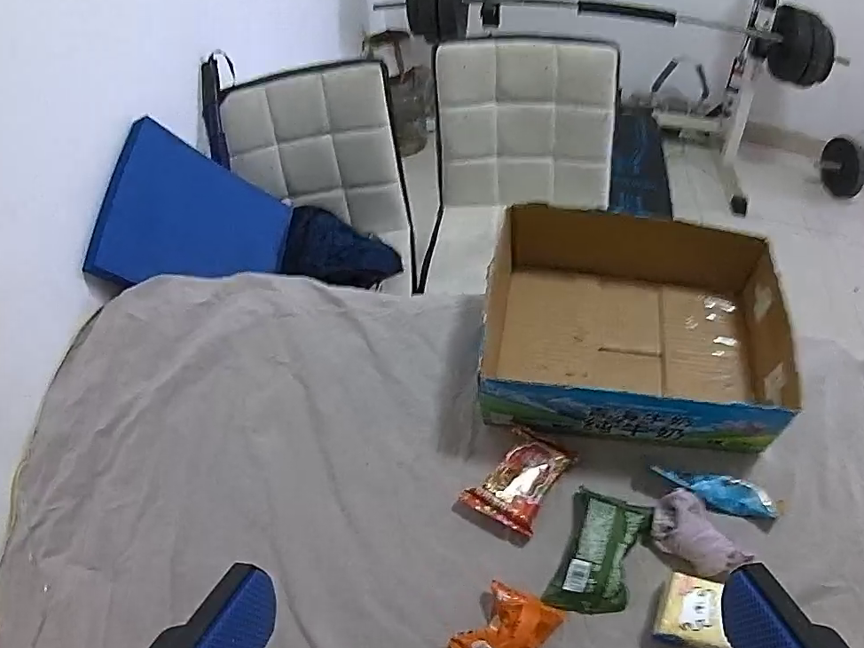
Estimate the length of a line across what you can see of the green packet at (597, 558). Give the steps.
True size: about 12.2 cm
Opposite edges: (580, 612), (617, 499)
Size in pixels = sqrt((617 - 580)^2 + (612 - 499)^2) = 119 px
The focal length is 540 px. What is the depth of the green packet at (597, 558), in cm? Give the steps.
Distance from the camera = focal length * true size / size in pixels = 540 * 12.2 / 119 = 55.4 cm
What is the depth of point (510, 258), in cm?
70.1
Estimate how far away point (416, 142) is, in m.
2.115
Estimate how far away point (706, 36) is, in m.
1.727
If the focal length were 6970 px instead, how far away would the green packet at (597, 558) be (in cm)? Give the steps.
Distance from the camera = focal length * true size / size in pixels = 6970 * 12.2 / 119 = 714.6 cm
